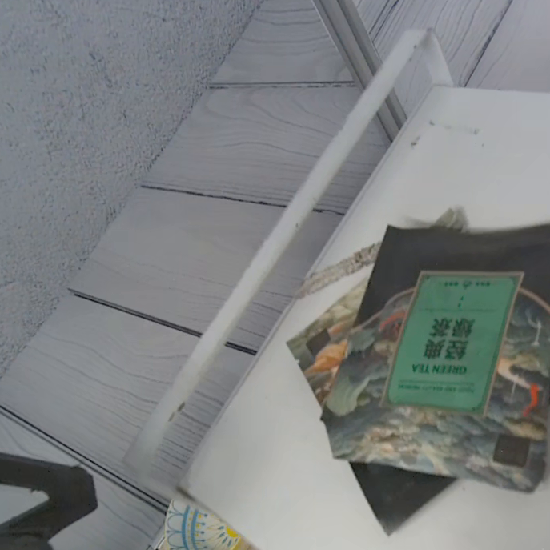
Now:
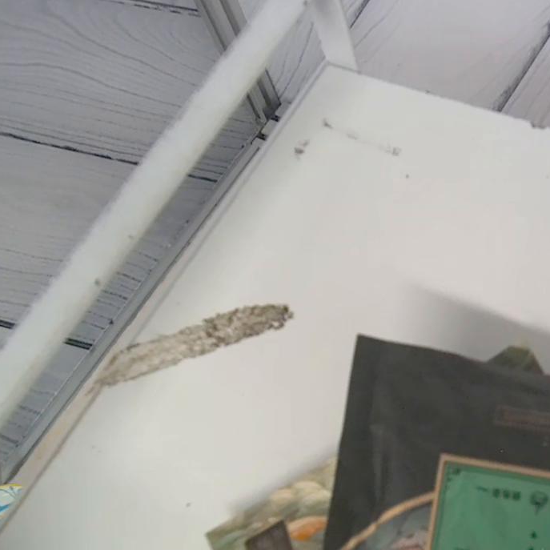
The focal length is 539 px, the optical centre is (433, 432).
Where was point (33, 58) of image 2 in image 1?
[240, 138]
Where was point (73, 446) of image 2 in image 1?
[281, 333]
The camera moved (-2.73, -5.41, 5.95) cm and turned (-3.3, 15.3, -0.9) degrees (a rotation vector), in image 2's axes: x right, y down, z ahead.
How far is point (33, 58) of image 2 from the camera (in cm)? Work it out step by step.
Same point in image 1: (240, 138)
Lens distortion: small, but non-square pixels can throw off triangulation
Depth ≈ 45.6 cm
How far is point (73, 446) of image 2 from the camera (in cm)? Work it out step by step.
Same point in image 1: (281, 333)
Lens distortion: small, but non-square pixels can throw off triangulation
Depth ≈ 13.3 cm
